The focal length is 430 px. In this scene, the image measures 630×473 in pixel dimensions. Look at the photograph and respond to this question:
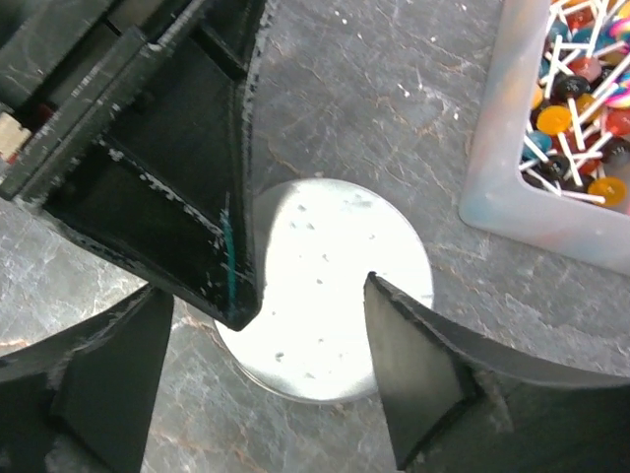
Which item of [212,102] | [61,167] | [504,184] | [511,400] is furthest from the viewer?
[504,184]

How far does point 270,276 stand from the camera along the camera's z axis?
0.500ft

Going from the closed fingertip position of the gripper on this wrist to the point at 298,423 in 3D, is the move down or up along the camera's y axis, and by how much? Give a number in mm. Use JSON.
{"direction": "down", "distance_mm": 72}

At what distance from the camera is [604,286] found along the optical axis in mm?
241

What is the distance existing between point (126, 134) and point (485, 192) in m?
0.167

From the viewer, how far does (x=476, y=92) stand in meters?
0.263

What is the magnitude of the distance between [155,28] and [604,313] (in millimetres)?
252

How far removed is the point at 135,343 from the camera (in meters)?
0.105

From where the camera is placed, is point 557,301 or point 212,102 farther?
point 557,301

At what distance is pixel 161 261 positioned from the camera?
4.78 inches

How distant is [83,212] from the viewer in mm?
105

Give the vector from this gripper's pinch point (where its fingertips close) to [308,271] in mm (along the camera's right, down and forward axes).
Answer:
(14, -5, 6)

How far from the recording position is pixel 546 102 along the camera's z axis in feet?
0.761

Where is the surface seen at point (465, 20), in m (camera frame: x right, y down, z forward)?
(0.093, -0.135, 0.275)

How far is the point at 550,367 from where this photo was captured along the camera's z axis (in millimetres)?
80

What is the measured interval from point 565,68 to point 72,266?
0.276 meters

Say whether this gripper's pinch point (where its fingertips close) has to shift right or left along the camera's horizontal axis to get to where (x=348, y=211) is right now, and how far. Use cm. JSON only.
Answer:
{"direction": "right", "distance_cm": 2.9}

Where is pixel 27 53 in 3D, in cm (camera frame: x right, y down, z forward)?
(-6.5, -4.2, 9.0)

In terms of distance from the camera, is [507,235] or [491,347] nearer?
[491,347]

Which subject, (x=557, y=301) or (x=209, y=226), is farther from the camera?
(x=557, y=301)

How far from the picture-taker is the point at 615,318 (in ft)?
0.779

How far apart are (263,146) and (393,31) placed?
0.112m

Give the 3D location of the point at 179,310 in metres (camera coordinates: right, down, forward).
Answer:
(-0.069, 0.038, 0.210)

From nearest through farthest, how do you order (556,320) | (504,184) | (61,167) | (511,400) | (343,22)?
1. (511,400)
2. (61,167)
3. (504,184)
4. (556,320)
5. (343,22)

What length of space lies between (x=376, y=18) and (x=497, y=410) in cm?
25.9

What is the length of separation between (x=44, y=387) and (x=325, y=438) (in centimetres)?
16.6

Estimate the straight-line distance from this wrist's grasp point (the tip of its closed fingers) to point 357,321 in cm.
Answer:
3.4
